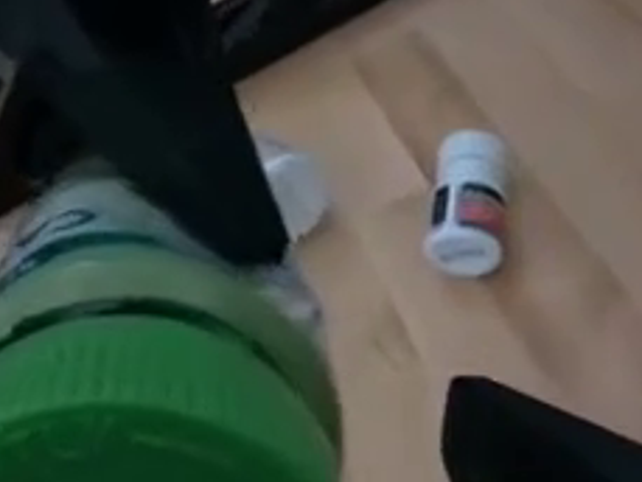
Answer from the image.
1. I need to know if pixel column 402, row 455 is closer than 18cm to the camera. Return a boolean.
false
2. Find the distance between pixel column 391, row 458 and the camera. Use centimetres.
Depth: 42.4cm.
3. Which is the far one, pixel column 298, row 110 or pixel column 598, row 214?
Pixel column 298, row 110 sits farther back.
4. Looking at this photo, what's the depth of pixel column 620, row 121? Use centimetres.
Somewhere near 50.2cm.
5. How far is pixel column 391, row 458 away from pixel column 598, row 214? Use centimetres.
Roughly 15.6cm in a straight line.
